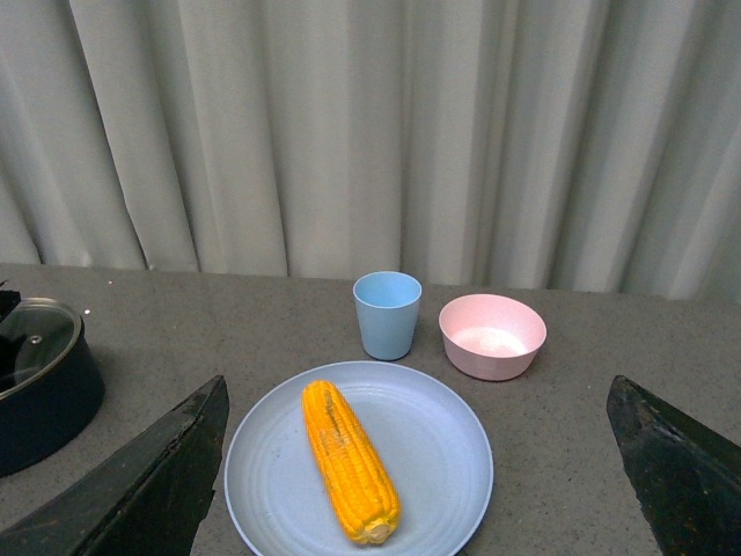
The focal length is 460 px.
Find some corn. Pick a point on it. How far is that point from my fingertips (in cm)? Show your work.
Where the fingertips would meet: pixel (407, 387), depth ≈ 10.0 cm
Corn: pixel (349, 462), depth ≈ 35.6 cm
Ahead = object depth - fingertip depth = 35.6 - 10.0 = 25.6 cm
Right of the fingertips ≈ -2.5 cm
Down from the fingertips ≈ 11.6 cm
Total distance = sqrt(ahead^2 + right^2 + down^2) = sqrt(25.6^2 + (-2.5)^2 + 11.6^2) = 28.2 cm
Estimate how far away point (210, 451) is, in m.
0.09
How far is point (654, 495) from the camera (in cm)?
8.5
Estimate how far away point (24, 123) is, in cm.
62.2
